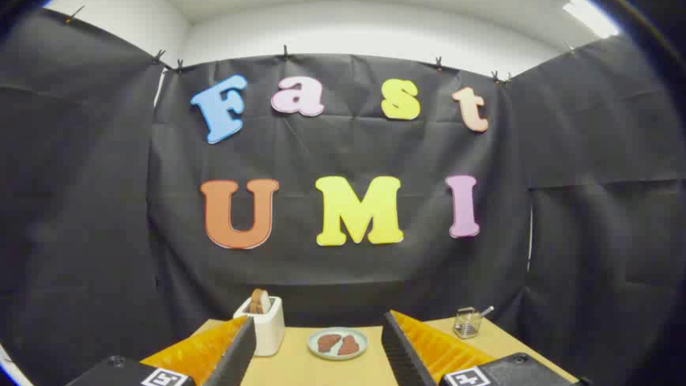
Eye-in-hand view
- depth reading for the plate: 70.3 cm
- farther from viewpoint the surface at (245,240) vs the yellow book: Yellow book not found
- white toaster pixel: (265,324)
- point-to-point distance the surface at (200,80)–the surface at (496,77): 163.4 cm
